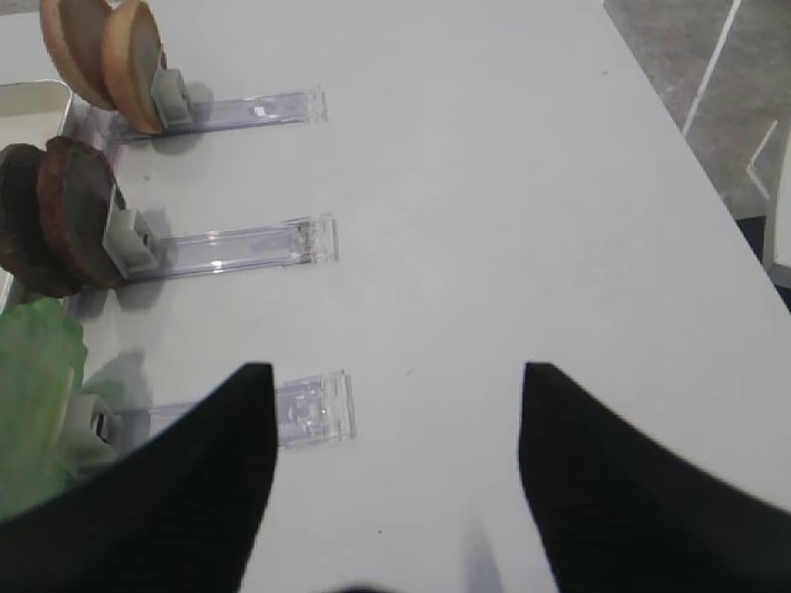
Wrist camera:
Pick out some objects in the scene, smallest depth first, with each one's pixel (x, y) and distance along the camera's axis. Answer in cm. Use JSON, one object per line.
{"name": "green toy lettuce", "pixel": [43, 351], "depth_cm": 29.5}
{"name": "brown toy patty", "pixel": [25, 252], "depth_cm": 33.9}
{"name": "clear plastic rail", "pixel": [317, 410], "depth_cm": 34.3}
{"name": "brown toy patty", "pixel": [76, 183], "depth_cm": 34.6}
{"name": "tan toy bun", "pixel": [73, 30], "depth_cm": 41.8}
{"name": "clear plastic rail", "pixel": [303, 240], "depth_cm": 41.9}
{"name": "tan toy bun", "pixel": [131, 51], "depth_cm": 42.2}
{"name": "clear plastic rail", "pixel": [307, 105], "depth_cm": 50.5}
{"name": "white tray", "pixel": [33, 113], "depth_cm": 51.0}

